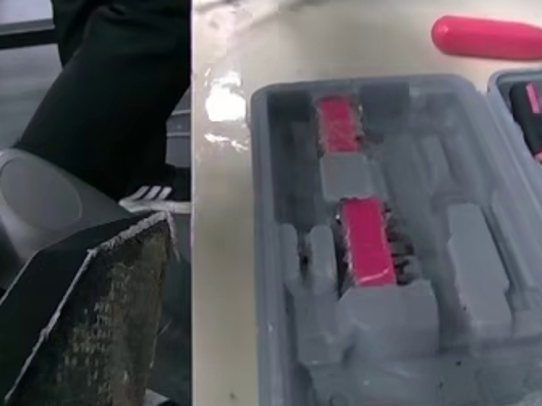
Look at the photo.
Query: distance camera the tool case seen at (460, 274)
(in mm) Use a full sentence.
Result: The z-distance from the camera to the tool case seen at (460, 274) is 247 millimeters.
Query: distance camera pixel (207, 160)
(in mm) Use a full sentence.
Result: The z-distance from the camera to pixel (207, 160) is 327 millimeters.
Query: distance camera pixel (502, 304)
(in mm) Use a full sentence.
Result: The z-distance from the camera to pixel (502, 304) is 235 millimeters.
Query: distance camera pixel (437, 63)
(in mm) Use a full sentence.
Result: The z-distance from the camera to pixel (437, 63) is 371 millimeters.
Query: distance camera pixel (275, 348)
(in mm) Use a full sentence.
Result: The z-distance from the camera to pixel (275, 348) is 226 millimeters.
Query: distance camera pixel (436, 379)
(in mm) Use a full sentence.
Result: The z-distance from the camera to pixel (436, 379) is 221 millimeters.
